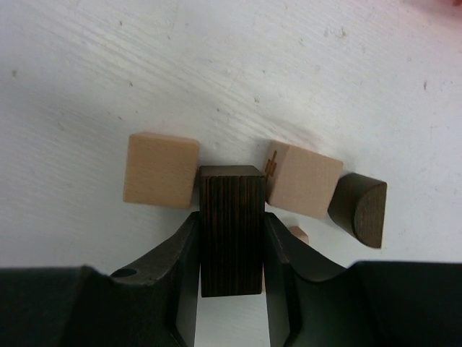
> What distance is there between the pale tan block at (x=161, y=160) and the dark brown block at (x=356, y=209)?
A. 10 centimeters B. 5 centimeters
A
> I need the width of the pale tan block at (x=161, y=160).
3 centimeters
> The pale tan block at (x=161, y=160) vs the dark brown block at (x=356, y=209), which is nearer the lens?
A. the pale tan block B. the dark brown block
A
